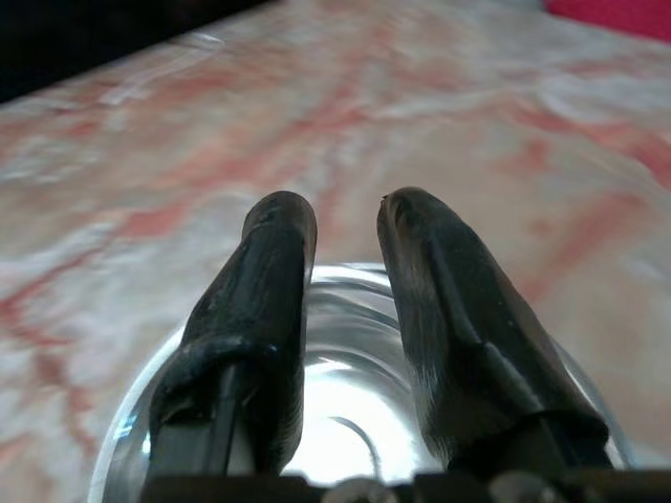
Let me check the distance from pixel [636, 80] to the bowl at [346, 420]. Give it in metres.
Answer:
~0.364 metres
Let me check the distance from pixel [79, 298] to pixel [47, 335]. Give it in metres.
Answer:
~0.030 metres
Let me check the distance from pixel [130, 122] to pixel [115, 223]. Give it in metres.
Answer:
~0.187 metres
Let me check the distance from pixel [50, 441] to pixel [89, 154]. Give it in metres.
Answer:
~0.307 metres
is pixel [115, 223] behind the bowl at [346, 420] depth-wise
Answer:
yes
